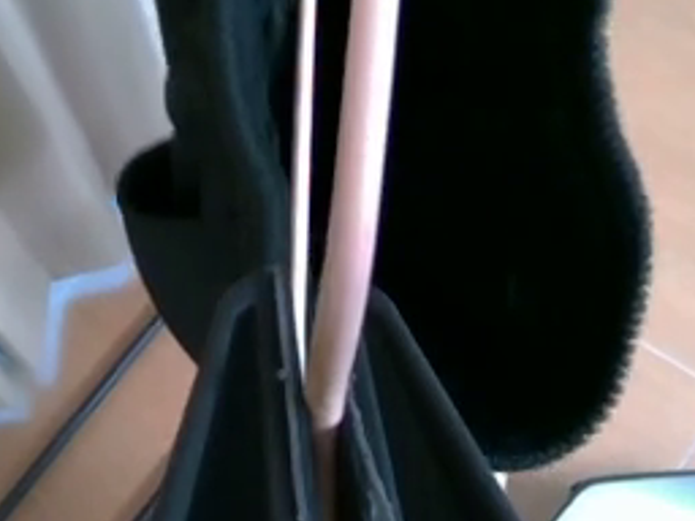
Question: Camera distance of the surface at column 88, row 313? Answer in a sentence.
Answer: From the viewpoint of this photo, the surface at column 88, row 313 is 1.327 m away.

Question: Depth of the surface at column 52, row 88 from the viewer? Answer in a sentence.
Answer: The depth of the surface at column 52, row 88 is 1.071 m.

Question: Which sits further from the lens, the surface at column 99, row 484 or the surface at column 17, row 90? Answer in a sentence.
Answer: For the surface at column 17, row 90 versus the surface at column 99, row 484, the deeper object is the surface at column 99, row 484.

Question: Check whether the distance from the camera to the surface at column 61, row 164 is below 0.45 m. (yes/no)
Answer: no

Question: What is the true 3D distance from the surface at column 677, row 63 to the surface at column 88, row 313? Answer in a sentence.
Answer: The surface at column 88, row 313 lies at a distance from the surface at column 677, row 63 of about 1.007 m.

